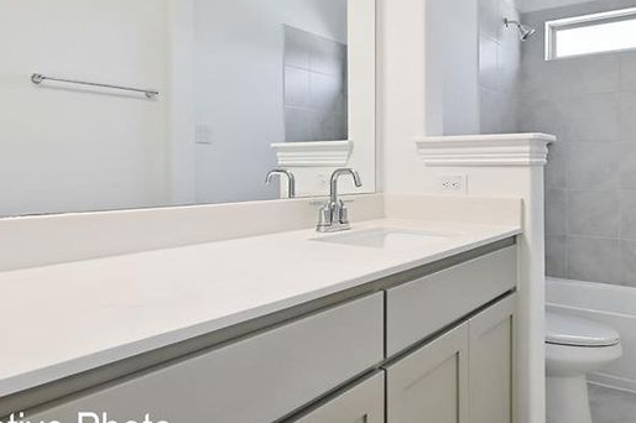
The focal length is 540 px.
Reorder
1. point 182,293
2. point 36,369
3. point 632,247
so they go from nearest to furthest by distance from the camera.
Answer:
point 36,369
point 182,293
point 632,247

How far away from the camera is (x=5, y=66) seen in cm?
107

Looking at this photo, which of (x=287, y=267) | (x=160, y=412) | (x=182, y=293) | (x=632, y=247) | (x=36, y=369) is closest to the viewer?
(x=36, y=369)

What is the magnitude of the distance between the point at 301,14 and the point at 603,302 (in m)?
2.56

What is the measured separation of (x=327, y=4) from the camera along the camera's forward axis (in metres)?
1.93

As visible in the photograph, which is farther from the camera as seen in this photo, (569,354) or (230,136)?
(569,354)

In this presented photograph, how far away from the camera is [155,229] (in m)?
1.35

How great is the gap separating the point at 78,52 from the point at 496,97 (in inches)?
104

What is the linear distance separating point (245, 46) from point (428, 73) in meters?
0.79

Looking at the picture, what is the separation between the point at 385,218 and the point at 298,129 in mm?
538

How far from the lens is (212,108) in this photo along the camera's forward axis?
153 centimetres

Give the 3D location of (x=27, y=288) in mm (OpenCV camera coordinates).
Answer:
(-487, 128, 923)

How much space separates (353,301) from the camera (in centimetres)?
102

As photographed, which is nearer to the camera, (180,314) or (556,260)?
(180,314)

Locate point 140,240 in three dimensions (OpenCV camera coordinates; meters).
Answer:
(-0.43, 0.07, 1.32)

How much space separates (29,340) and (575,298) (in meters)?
3.29

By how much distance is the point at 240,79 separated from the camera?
1622 millimetres

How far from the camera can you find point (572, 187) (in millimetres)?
3400

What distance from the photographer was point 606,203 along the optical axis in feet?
10.8

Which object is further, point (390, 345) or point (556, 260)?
point (556, 260)

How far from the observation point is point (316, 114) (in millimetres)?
1942

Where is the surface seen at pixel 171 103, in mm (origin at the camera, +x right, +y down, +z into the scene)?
(-384, -286, 1400)

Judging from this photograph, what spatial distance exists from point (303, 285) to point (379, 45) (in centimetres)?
148
